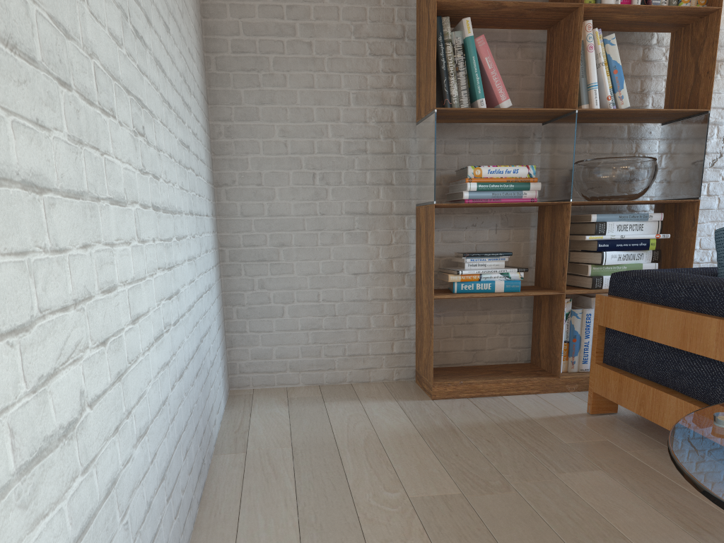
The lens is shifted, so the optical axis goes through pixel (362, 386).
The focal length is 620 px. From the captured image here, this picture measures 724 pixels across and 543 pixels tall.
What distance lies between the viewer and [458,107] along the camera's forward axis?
110 inches

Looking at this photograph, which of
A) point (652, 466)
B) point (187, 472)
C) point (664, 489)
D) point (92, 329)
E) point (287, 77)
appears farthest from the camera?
point (287, 77)

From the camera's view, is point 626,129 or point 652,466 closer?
point 652,466

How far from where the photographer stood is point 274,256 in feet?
10.4

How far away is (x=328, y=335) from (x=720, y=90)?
2.45 m

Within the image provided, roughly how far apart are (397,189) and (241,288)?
37.4 inches

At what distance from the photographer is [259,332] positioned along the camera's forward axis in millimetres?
3246

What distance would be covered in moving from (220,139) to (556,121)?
1627 millimetres

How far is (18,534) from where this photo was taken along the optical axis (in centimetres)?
63

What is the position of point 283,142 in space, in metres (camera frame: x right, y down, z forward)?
(-0.38, -1.20, 3.03)

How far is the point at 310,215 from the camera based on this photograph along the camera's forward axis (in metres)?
3.14

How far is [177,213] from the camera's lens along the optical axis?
1.79 meters

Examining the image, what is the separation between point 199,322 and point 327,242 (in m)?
1.21

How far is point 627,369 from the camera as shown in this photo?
249 centimetres

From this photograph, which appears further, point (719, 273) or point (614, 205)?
point (614, 205)

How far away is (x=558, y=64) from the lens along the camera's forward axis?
292 centimetres

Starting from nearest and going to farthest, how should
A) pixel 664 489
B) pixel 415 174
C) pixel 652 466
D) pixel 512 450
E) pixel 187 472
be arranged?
pixel 187 472
pixel 664 489
pixel 652 466
pixel 512 450
pixel 415 174

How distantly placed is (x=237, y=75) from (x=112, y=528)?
261 centimetres

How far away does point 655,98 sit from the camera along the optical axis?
323 centimetres

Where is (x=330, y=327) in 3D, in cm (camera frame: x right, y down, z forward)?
(-17, -32, 329)

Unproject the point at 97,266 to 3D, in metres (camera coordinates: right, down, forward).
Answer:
(-0.41, -0.19, 0.96)

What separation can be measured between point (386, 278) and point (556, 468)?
1.51 meters

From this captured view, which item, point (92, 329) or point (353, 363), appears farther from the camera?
point (353, 363)
